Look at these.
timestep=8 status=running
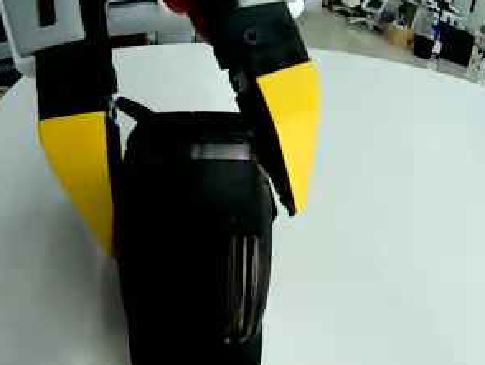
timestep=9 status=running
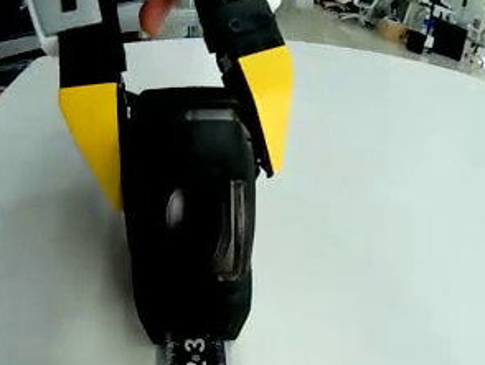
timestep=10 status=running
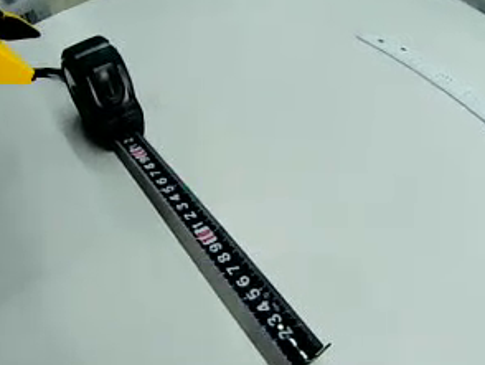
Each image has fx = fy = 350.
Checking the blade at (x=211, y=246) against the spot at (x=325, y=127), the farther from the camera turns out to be the spot at (x=325, y=127).
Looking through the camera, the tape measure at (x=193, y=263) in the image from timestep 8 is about 8.9 centimeters away.
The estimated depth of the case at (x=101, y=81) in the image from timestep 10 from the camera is 25.5 centimeters.
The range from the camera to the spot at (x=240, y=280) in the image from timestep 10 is 19.8 centimeters.
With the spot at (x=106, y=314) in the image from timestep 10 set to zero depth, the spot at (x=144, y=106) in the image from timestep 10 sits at 13.6 centimeters.
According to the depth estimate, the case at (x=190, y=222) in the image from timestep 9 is 11.2 centimeters from the camera.
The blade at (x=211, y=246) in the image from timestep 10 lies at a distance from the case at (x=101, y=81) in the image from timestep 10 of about 15.8 centimeters.
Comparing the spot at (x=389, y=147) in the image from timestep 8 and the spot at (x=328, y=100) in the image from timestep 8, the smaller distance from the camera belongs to the spot at (x=389, y=147) in the image from timestep 8.
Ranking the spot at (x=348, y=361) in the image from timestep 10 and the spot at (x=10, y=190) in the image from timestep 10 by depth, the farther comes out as the spot at (x=10, y=190) in the image from timestep 10.
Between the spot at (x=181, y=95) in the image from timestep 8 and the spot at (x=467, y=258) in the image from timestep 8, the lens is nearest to the spot at (x=467, y=258) in the image from timestep 8.
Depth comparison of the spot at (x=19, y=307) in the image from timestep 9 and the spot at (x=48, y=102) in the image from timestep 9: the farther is the spot at (x=48, y=102) in the image from timestep 9.
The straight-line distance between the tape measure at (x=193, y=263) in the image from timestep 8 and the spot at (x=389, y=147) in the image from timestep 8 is 25.0 centimeters.
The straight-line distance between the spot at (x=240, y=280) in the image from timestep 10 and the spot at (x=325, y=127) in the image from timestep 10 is 17.4 centimeters.
